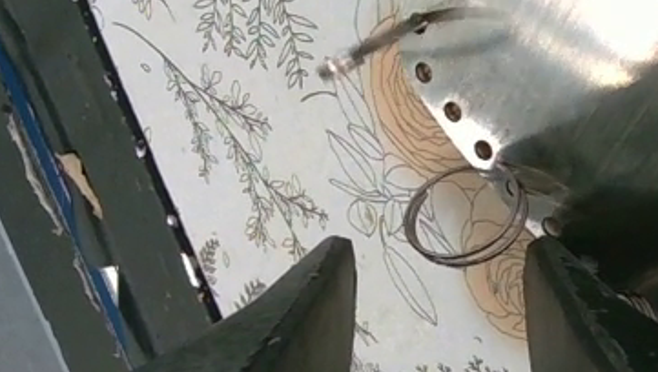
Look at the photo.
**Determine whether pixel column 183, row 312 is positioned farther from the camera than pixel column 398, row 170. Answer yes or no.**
yes

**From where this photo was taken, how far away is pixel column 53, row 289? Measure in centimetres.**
~32.2 cm

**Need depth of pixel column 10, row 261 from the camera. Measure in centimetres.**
~34.5 cm

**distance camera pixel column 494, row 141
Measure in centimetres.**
~14.8 cm

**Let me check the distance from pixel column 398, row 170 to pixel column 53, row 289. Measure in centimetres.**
~19.8 cm

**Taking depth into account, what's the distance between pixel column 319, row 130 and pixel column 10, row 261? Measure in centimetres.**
~21.0 cm

